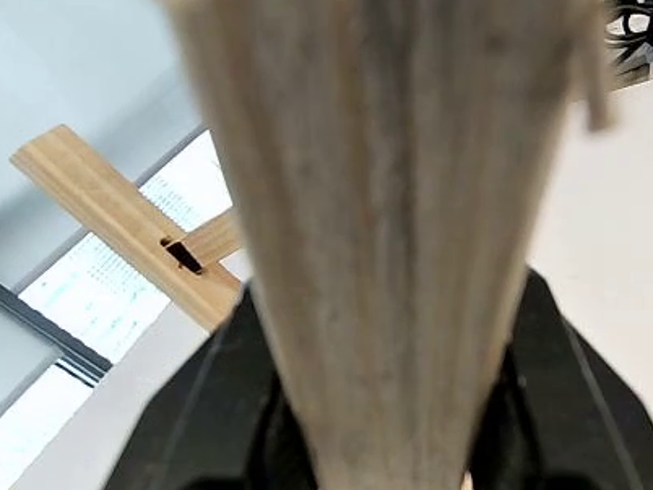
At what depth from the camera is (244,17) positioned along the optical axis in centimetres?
4.2

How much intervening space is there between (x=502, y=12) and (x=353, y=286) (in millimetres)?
32

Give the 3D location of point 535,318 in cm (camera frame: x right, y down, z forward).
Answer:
(2.8, 1.0, 6.5)

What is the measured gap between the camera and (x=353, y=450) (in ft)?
0.220

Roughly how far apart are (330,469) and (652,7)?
45.2cm

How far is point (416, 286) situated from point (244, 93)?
27mm

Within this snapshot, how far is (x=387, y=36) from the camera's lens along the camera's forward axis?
0.042 meters

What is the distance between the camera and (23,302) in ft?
4.647

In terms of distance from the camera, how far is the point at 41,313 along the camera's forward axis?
4.714 ft

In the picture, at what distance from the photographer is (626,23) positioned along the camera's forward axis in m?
0.377

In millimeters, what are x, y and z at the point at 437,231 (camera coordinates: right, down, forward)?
(12, -1, 52)

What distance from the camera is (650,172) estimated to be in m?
0.293

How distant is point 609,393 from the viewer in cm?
5.7

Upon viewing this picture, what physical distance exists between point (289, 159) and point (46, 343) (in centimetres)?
159.6

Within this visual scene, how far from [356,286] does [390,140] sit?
1.8cm

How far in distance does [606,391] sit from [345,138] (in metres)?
0.044

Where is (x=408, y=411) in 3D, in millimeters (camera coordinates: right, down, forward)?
(10, 21, 63)

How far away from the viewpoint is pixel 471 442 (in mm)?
67
